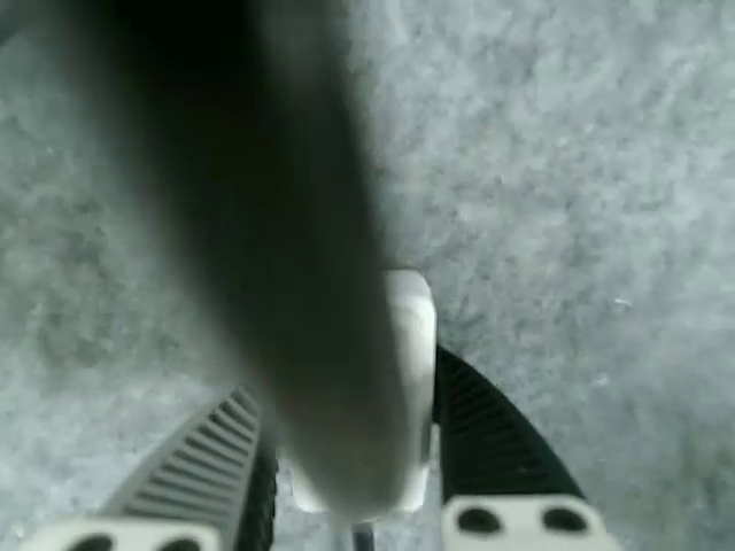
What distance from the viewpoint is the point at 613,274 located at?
0.119 metres

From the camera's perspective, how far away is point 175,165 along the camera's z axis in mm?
97

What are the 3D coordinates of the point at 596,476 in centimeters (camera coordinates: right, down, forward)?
(6.5, 5.6, 14.5)

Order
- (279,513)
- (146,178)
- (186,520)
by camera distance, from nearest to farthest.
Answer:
(186,520)
(146,178)
(279,513)

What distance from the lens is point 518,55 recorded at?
0.096 metres

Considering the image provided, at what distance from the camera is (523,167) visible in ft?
0.346

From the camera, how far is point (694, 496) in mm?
153

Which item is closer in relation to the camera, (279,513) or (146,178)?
(146,178)

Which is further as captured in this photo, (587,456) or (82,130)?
(587,456)

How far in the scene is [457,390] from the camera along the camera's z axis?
10.6cm

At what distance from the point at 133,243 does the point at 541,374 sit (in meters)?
0.098

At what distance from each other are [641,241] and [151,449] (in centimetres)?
12.3

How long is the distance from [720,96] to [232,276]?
0.104 metres

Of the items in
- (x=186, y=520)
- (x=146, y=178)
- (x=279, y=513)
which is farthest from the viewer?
(x=279, y=513)

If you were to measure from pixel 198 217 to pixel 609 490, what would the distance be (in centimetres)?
13.4

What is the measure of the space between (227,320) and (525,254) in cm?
6.5

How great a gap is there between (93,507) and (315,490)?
0.058 meters

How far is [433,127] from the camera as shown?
0.329 ft

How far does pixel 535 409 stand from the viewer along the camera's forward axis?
133 mm

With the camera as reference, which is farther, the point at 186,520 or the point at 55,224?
the point at 55,224

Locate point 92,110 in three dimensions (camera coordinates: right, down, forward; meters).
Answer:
(-0.048, -0.030, 0.092)

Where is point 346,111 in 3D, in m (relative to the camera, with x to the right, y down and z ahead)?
(-0.003, -0.030, 0.095)

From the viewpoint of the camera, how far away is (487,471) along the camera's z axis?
0.278 feet
